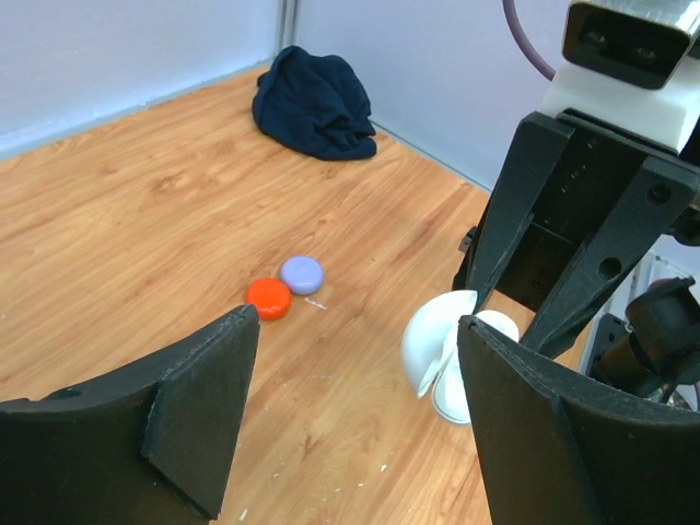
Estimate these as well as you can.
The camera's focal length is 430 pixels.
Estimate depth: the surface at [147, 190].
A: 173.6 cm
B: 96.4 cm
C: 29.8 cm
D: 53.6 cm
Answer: D: 53.6 cm
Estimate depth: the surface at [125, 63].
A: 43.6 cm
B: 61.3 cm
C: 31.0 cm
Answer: B: 61.3 cm
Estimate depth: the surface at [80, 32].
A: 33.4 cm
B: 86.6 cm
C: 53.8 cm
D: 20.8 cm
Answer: C: 53.8 cm
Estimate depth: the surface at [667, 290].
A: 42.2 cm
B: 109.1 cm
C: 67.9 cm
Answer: A: 42.2 cm
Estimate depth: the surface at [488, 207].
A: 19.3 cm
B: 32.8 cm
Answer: A: 19.3 cm
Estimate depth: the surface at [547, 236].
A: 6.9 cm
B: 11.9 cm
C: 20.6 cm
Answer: C: 20.6 cm
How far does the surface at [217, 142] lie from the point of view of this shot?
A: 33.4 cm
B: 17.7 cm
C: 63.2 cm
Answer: C: 63.2 cm
